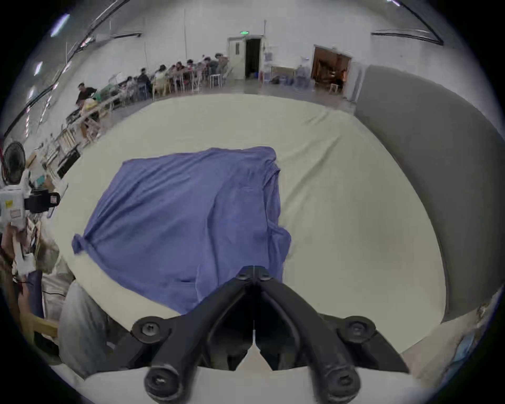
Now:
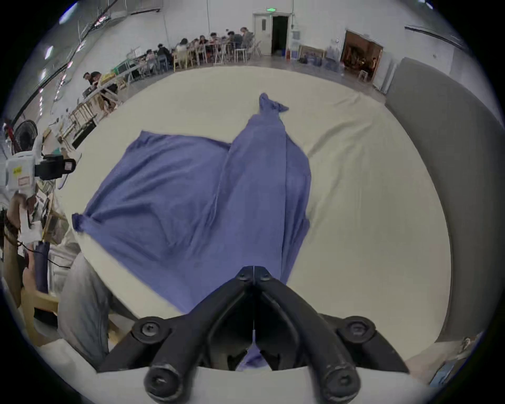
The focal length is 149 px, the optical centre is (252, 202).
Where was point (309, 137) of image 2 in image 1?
[285, 155]
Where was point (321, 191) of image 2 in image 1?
[299, 204]
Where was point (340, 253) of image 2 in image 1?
[325, 256]
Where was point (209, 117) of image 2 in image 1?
[190, 145]
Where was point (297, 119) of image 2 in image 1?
[273, 140]
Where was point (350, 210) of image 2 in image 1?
[329, 216]
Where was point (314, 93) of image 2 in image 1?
[286, 113]
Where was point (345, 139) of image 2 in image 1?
[318, 152]
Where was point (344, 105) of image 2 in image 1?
[316, 120]
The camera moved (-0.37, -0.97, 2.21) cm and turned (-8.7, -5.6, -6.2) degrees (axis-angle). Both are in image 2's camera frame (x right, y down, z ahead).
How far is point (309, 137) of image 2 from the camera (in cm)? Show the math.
In image 1: (285, 155)
Lens distortion: too large to triangulate
Depth ≈ 37.1 cm
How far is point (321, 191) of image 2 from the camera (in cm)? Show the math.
In image 1: (299, 204)
Lens distortion: small
With the camera's turn undone = (299, 204) rotated by (8.7, 5.6, 6.2) degrees = (317, 187)
Disparity in x = 317 − 321 = -4 px, too small to triangulate
Depth ≈ 28.3 cm
